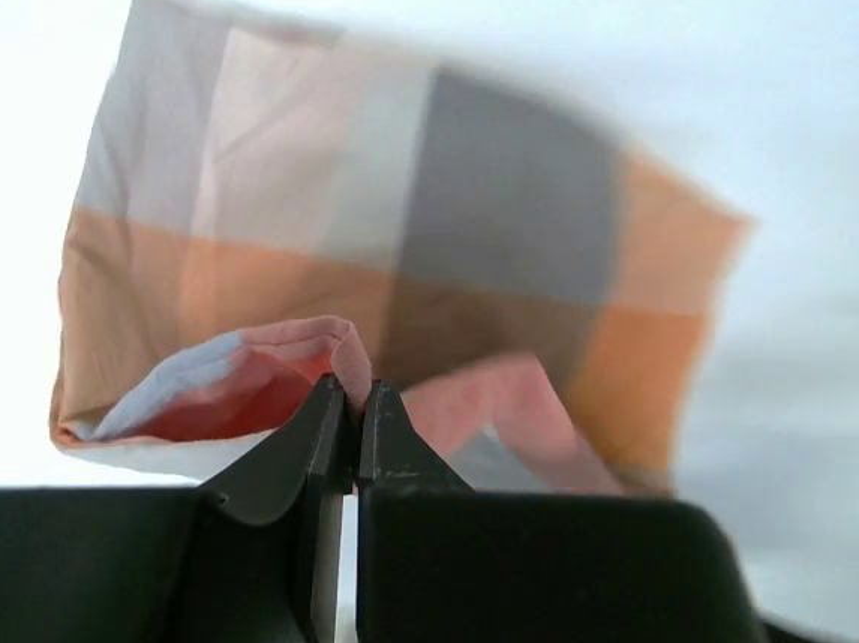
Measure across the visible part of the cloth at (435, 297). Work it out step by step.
True size ≈ 35.5 cm
Edges: (73, 205), (693, 363)
Apparent size = √((693 - 73)² + (363 - 205)²) = 640 px
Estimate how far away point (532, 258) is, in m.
0.32
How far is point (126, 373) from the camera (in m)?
0.30
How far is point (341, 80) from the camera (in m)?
0.28
